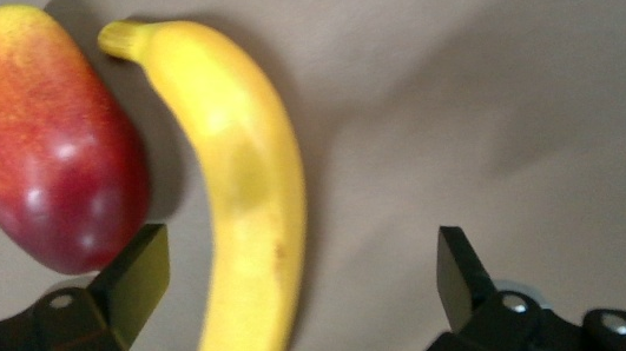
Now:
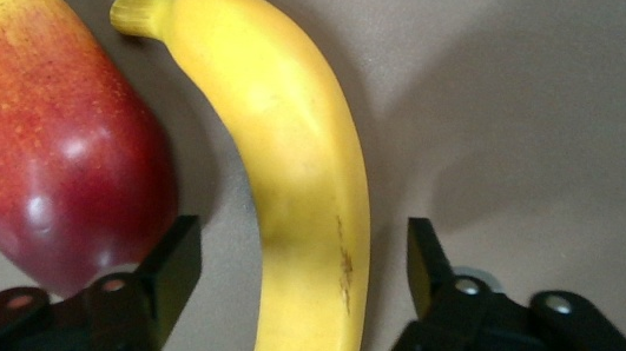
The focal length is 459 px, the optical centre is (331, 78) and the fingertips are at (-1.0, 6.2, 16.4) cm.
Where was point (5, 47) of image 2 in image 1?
[12, 68]
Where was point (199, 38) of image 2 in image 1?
[171, 68]
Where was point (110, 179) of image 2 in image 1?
[95, 177]
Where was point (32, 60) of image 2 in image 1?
[35, 80]
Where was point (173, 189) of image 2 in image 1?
[147, 184]
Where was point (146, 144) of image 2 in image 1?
[126, 149]
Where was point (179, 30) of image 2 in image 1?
[155, 59]
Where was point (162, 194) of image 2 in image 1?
[137, 189]
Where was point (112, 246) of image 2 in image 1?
[96, 230]
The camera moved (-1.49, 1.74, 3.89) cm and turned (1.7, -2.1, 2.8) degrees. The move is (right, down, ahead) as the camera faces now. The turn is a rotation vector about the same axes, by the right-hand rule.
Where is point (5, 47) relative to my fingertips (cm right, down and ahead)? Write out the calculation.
In image 1: (12, 68)
Lens distortion: small
With the camera's turn undone = (12, 68) rotated by (-1.7, 2.1, -2.8) degrees = (36, 97)
Disparity in y = 97 - 47 = 50 px
Pixels from centre = 97 - 78 = 19 px
Depth = (focal length * move down - pixels from centre * move ahead) / disparity = (459 * 1.74 - 19 * 3.89) / 50 = (798.66 - 73.91) / 50 = 724.75 / 50 = 14.5 cm
Right of the camera = (x - centre x) * depth / focal length = (5 - 331) * 14.5 / 459 = -10.3 cm
Down from the camera = (y - centre y) * depth / focal length = (47 - 78) * 14.5 / 459 = -1.0 cm
From the fingertips = (right, down, depth) - fingertips = (-10.3, -1.0, 14.5) - (-1.0, 6.2, 16.4) = (-9.3, -7.2, -1.9) cm
Between the fingers? no
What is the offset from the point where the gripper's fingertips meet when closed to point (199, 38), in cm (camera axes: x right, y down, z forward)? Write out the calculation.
In image 1: (171, 68)
Lens distortion: small
With the camera's turn undone = (171, 68) rotated by (-1.7, 2.1, -2.8) degrees = (190, 89)
Disparity in y = 89 - 38 = 51 px
Pixels from centre = 89 - 78 = 11 px
Depth = (focal length * move down - pixels from centre * move ahead) / disparity = (459 * 1.74 - 11 * 3.89) / 51 = (798.66 - 42.79) / 51 = 755.87 / 51 = 14.8 cm
Right of the camera = (x - centre x) * depth / focal length = (199 - 331) * 14.8 / 459 = -4.3 cm
Down from the camera = (y - centre y) * depth / focal length = (38 - 78) * 14.8 / 459 = -1.3 cm
From the fingertips = (right, down, depth) - fingertips = (-4.3, -1.3, 14.8) - (-1.0, 6.2, 16.4) = (-3.3, -7.5, -1.6) cm
Between the fingers? no
